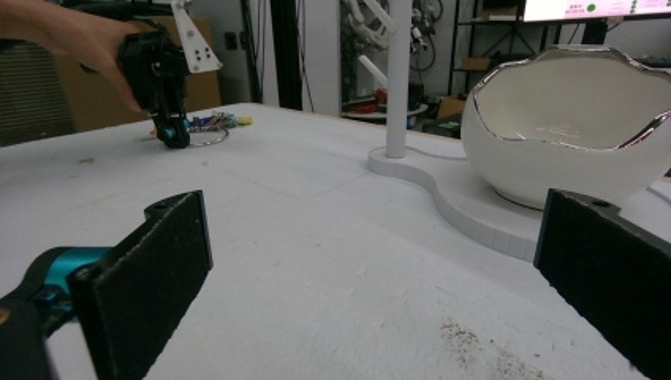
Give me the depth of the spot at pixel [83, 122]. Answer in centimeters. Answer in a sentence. In this image, the depth of the spot at pixel [83, 122] is roughly 171.7cm.
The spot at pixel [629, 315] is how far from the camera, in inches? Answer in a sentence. In camera coordinates, the spot at pixel [629, 315] has a depth of 2.6in.
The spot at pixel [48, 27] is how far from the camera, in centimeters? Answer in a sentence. The depth of the spot at pixel [48, 27] is 35.0cm.
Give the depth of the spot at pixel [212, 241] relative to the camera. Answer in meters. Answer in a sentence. In camera coordinates, the spot at pixel [212, 241] has a depth of 0.248m.
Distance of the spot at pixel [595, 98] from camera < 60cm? Yes
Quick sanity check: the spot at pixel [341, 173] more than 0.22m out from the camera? Yes
